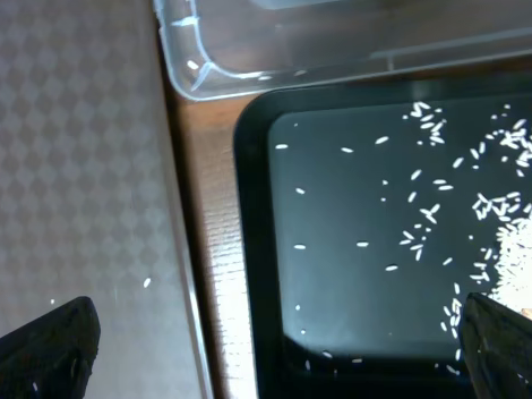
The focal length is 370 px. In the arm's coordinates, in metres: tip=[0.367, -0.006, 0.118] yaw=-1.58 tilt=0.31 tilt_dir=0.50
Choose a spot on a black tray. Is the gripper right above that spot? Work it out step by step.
Black tray: pixel (369, 315)
Where the gripper would land: (306, 219)
Error right in the image ≈ 0.041 m
Error up in the image ≈ -0.059 m
Image right, in the arm's axes = (cos(yaw), sin(yaw)) = (cos(-1.58), sin(-1.58)) = (-0.009, -1.000)
Image up, in the arm's axes = (-sin(yaw), cos(yaw)) = (1.000, -0.009)
Move = error right · image right + error up · image up = 0.041 · (-0.009, -1.000) + (-0.059) · (1.000, -0.009) = (-0.059, -0.040) m
Goal = tip + move = (0.367, -0.006) + (-0.059, -0.040) = (0.308, -0.046) m
Distance to move = √((-0.059)² + (-0.040)²) = 0.071 m
Lined up (within 0.02 m)? 0.071 ≥ 0.02, so no
